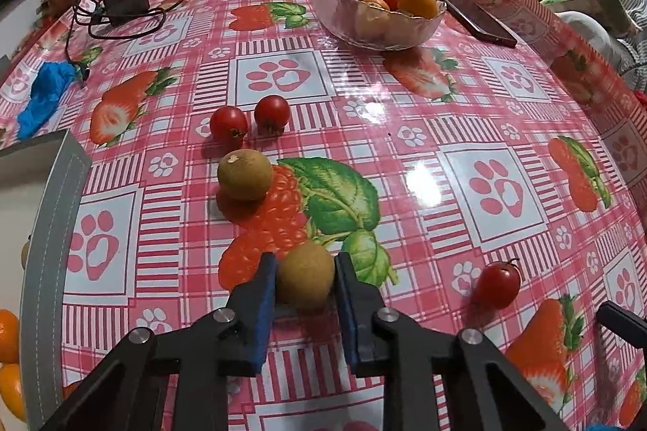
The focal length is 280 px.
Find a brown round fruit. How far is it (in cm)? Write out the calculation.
Position in the image: (304, 279)
Endpoints: (305, 241), (305, 309)
Span in pixels = 309 - 241 = 68 px
Real span ≈ 2.7 cm
Depth = focal length · real span / span in pixels = 280 · 2.7 / 68 = 11.1 cm
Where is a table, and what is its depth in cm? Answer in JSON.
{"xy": [403, 135], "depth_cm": 16.9}
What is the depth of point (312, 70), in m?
0.203
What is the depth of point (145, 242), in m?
0.131
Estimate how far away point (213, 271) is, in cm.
12.5
